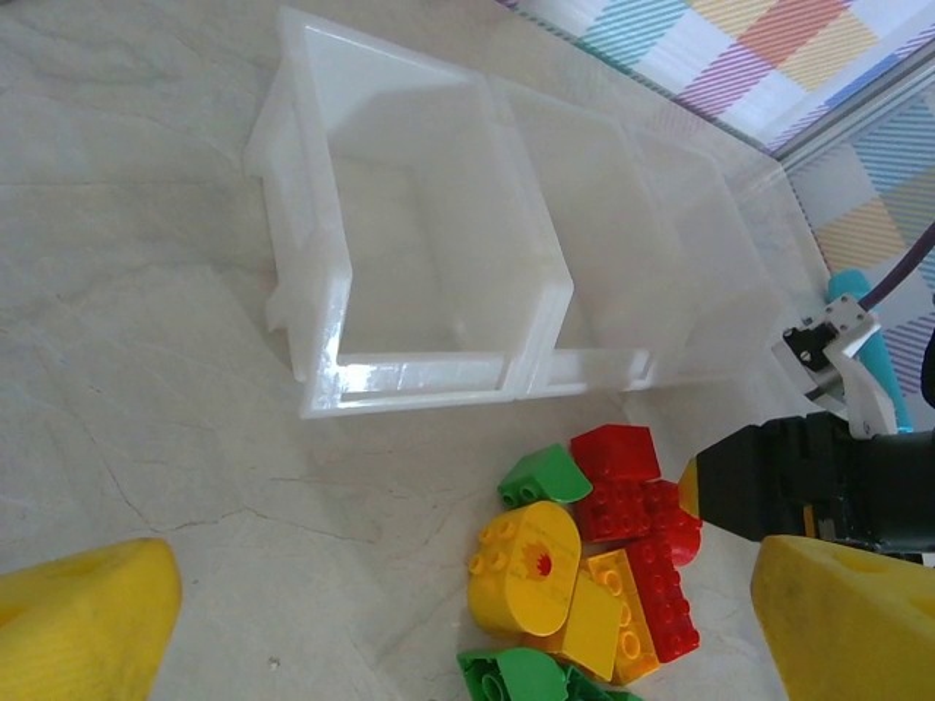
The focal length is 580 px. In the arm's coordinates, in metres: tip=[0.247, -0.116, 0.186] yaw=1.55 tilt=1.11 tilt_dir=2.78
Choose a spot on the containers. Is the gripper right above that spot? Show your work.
Containers: at (425, 377)
Where the gripper would land: (210, 643)
Error right in the picture ≈ 0.062 m
Error up in the picture ≈ 0.110 m
Picture right, in the arm's axes = (cos(yaw), sin(yaw)) = (cos(1.55), sin(1.55)) = (0.021, 1.000)
Picture up, in the arm's axes = (-sin(yaw), cos(yaw)) = (-1.000, 0.021)
Move = error right × picture right + error up × picture up = 0.062 × (0.021, 1.000) + 0.110 × (-1.000, 0.021) = (-0.109, 0.064) m
New position = tip + move = (0.247, -0.116) + (-0.109, 0.064) = (0.138, -0.052) m
Length of the move = √((-0.109)² + 0.064²) = 0.126 m
Lined up (within 0.02 m)? 0.126 ≥ 0.02, so no
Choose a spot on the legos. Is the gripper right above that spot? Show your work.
Legos: at (592, 561)
Where the gripper would land: (210, 643)
Error right in the picture ≈ 0.187 m
Error up in the picture ≈ 0.046 m
Picture right, in the arm's axes = (cos(yaw), sin(yaw)) = (cos(1.55), sin(1.55)) = (0.021, 1.000)
Picture up, in the arm's axes = (-sin(yaw), cos(yaw)) = (-1.000, 0.021)
Move = error right × picture right + error up × picture up = 0.187 × (0.021, 1.000) + 0.046 × (-1.000, 0.021) = (-0.042, 0.188) m
New position = tip + move = (0.247, -0.116) + (-0.042, 0.188) = (0.205, 0.072) m
Length of the move = √((-0.042)² + 0.188²) = 0.193 m
Lined up (within 0.02 m)? 0.193 ≥ 0.02, so no
